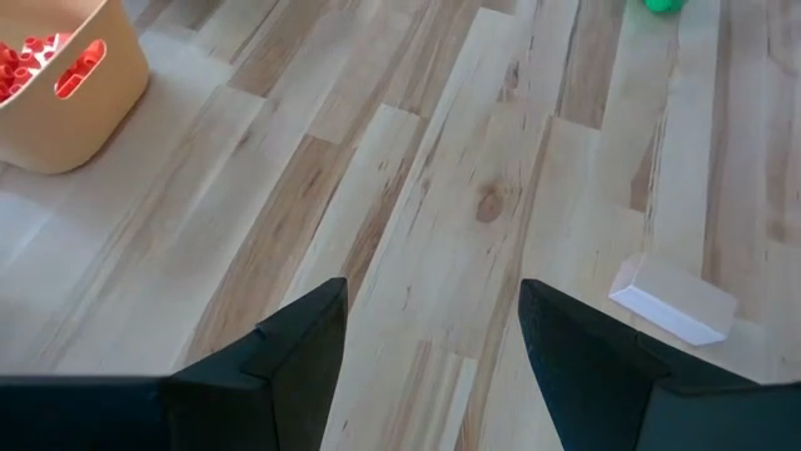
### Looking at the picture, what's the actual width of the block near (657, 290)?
0.037 meters

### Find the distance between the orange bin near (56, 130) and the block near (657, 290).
0.395 meters

